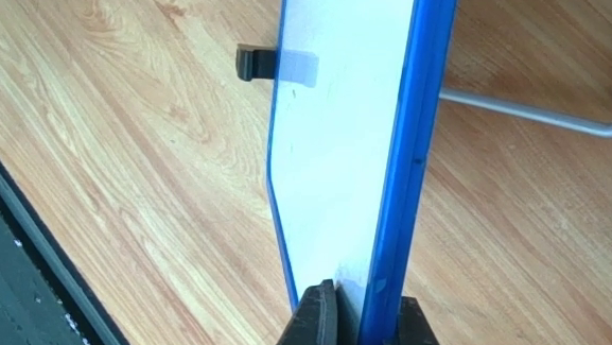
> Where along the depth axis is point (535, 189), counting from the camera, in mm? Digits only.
263
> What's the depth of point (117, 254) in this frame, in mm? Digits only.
450
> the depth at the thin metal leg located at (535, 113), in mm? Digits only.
256
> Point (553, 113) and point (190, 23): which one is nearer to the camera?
point (553, 113)
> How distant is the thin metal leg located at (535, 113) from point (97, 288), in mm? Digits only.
330
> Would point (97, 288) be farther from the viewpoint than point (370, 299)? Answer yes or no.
yes
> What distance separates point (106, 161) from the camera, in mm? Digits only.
440
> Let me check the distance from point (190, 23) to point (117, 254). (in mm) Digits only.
165
